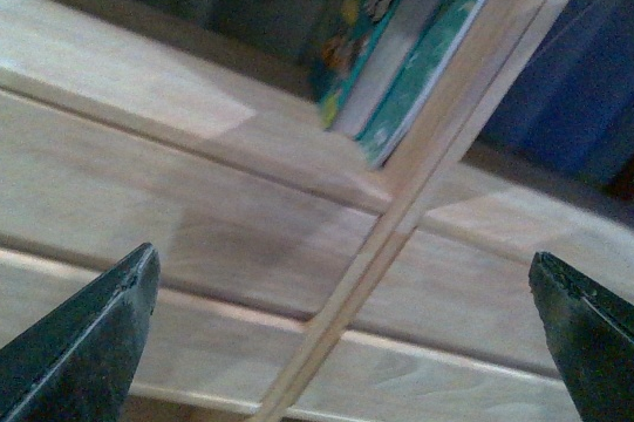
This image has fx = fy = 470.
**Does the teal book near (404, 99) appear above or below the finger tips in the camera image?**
above

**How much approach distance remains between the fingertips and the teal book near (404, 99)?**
roughly 0.336 meters

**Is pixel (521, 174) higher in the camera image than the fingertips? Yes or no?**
yes

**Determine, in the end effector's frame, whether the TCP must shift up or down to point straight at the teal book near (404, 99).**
down

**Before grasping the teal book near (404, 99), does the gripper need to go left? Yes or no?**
no

